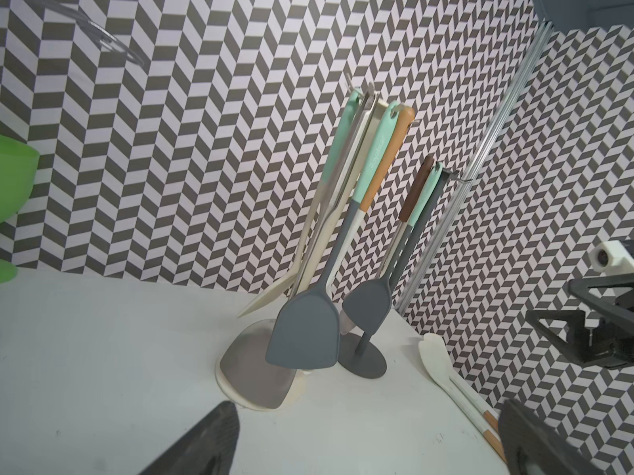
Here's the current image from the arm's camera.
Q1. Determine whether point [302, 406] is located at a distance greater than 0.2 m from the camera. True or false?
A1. True

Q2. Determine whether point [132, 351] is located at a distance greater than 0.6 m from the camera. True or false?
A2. False

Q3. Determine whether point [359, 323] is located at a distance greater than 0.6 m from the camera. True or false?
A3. False

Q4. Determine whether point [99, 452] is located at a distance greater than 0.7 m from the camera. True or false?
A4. False

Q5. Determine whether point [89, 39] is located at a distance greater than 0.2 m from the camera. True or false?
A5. True

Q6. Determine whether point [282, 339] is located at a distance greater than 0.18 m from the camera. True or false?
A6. True

